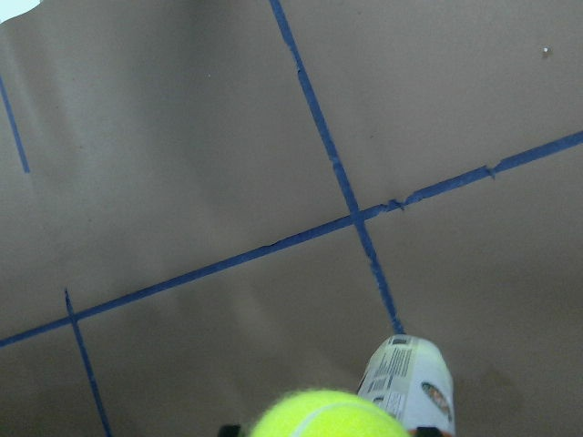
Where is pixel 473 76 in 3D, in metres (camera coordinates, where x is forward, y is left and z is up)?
(0.376, -0.161, 0.126)

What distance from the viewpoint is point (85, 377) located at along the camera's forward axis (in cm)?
54.5

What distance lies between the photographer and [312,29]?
423mm

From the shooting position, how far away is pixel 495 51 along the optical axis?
1.211 feet

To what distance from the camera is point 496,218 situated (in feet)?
1.23

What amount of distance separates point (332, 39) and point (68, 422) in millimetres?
579

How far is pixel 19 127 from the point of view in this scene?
0.56m

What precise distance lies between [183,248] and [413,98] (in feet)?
0.97

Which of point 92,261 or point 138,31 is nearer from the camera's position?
point 138,31

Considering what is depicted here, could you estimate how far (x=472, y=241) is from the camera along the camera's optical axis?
1.254 feet

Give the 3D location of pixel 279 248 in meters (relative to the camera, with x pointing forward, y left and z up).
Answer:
(0.445, 0.014, -0.034)

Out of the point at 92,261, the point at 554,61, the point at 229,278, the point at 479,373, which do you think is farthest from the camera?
the point at 92,261

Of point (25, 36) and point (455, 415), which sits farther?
point (25, 36)

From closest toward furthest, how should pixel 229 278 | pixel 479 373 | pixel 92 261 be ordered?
pixel 479 373 < pixel 229 278 < pixel 92 261

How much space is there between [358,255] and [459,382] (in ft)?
0.49

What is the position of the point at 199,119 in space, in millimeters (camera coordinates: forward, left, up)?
(471, 105, 109)

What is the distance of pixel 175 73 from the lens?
1.570 ft

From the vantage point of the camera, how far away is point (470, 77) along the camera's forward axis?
14.83 inches

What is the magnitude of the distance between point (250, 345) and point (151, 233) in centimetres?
17.5

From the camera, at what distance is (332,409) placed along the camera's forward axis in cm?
15.9

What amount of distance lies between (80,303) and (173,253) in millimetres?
159

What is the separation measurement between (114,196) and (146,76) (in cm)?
14.9

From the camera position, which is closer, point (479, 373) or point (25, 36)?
point (479, 373)
